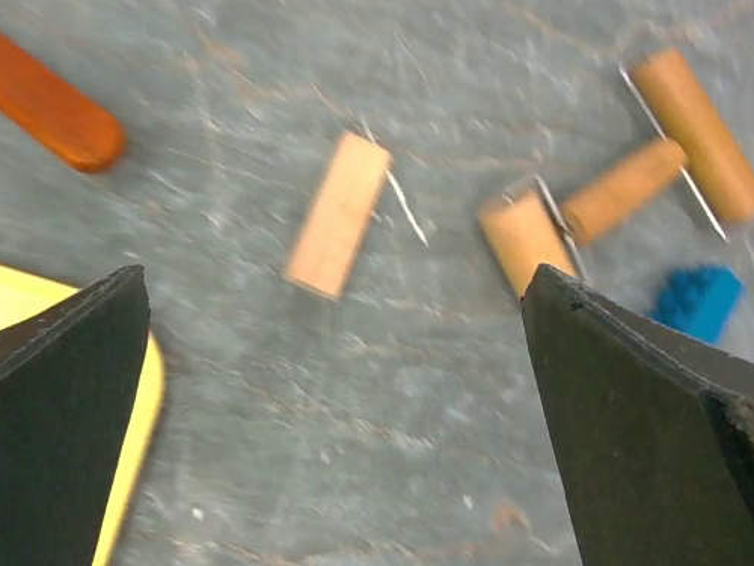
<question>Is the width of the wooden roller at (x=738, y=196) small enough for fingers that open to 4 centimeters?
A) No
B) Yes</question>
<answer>B) Yes</answer>
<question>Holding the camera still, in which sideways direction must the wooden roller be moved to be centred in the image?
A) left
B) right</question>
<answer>A) left</answer>
